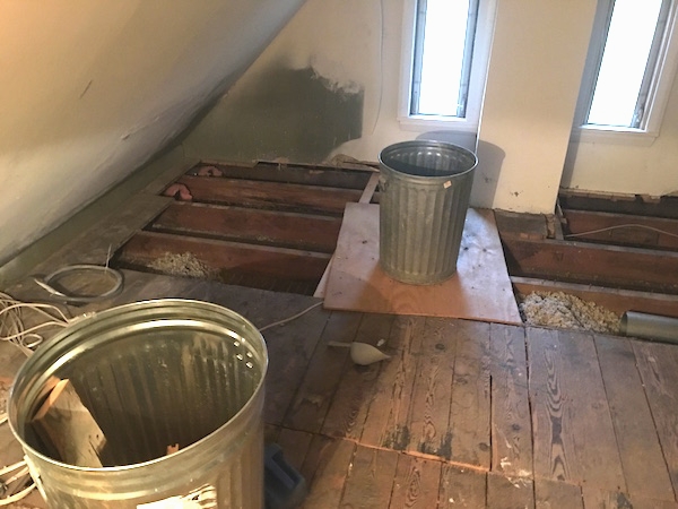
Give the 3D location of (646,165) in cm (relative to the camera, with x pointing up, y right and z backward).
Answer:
(49, 172, -304)

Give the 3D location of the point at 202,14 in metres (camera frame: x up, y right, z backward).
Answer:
(0.77, -0.44, -1.75)

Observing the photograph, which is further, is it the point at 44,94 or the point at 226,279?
the point at 226,279

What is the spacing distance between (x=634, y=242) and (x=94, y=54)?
268 cm

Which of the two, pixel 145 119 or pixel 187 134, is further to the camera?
pixel 187 134

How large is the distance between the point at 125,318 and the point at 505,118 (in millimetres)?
2117

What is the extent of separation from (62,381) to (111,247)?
1.64m

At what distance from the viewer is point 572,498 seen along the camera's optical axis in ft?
4.80

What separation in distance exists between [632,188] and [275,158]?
2.15m

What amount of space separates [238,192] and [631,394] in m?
2.27

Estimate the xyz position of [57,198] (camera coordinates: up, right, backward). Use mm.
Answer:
(222, -1118, -2162)

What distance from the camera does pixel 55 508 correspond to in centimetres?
101

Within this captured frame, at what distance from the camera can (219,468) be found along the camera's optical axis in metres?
0.97

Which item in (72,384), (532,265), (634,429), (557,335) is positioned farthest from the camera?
(532,265)

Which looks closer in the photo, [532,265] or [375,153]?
[532,265]

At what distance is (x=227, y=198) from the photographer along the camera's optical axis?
3.25 metres

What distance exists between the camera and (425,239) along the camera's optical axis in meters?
2.22

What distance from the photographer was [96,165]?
2189mm

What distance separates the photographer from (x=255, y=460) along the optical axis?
43.3 inches

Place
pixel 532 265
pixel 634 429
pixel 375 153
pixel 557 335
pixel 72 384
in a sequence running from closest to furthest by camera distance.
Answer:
1. pixel 72 384
2. pixel 634 429
3. pixel 557 335
4. pixel 532 265
5. pixel 375 153

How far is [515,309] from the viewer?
7.15 feet

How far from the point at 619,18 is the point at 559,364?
6.45 ft

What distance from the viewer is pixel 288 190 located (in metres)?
3.17
